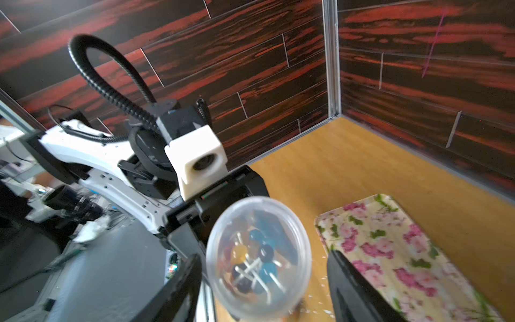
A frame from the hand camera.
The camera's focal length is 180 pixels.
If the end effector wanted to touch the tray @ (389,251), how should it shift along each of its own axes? 28.7 cm right, then 26.5 cm down, then 21.6 cm forward.
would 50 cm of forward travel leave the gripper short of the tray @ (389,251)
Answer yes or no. No.
